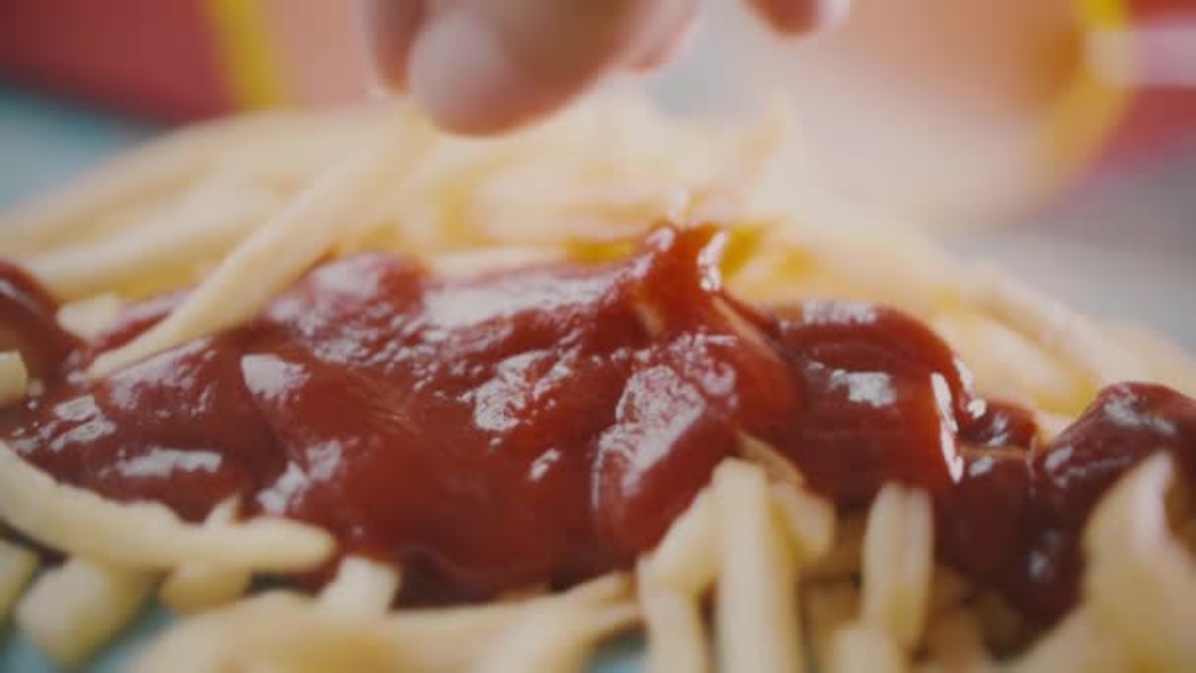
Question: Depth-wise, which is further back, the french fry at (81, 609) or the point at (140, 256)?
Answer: the point at (140, 256)

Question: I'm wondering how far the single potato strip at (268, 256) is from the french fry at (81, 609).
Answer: about 5.4 cm

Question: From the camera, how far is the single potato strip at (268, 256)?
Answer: about 25.9 cm

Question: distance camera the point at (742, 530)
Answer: about 22.5 cm

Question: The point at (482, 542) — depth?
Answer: about 23.7 cm

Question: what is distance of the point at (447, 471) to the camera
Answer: about 24.0 cm

